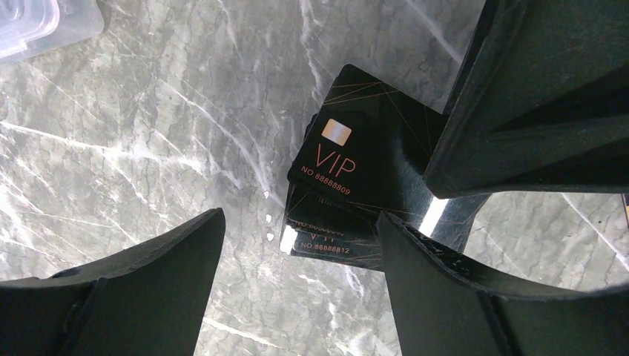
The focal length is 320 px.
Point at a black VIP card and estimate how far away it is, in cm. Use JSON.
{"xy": [363, 156], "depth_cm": 14.5}
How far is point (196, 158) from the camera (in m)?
0.162
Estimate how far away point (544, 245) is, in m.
0.162
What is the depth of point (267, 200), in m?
0.166
